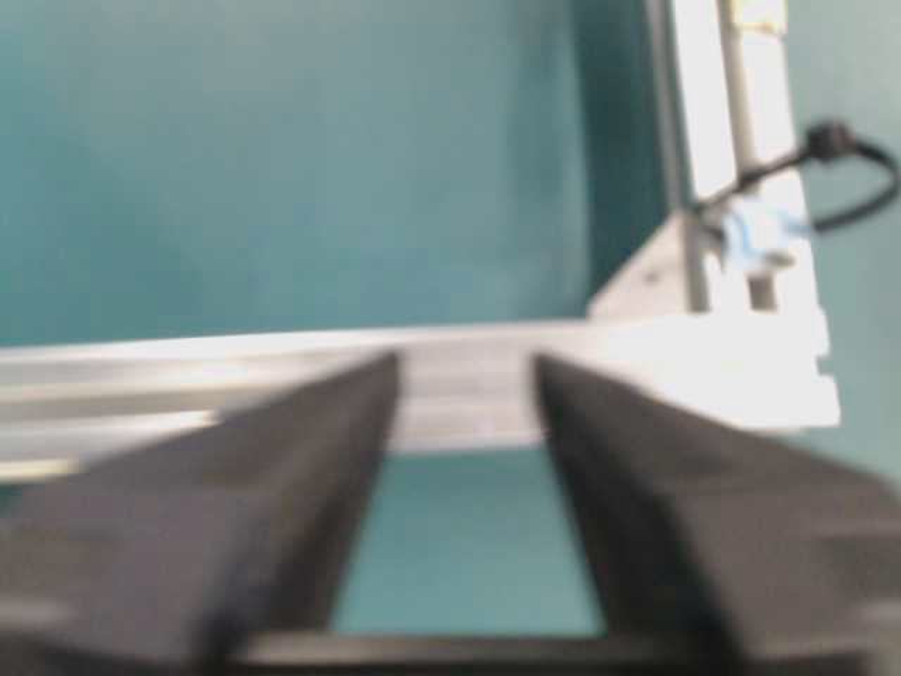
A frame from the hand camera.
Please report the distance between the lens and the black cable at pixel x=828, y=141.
6.4 in
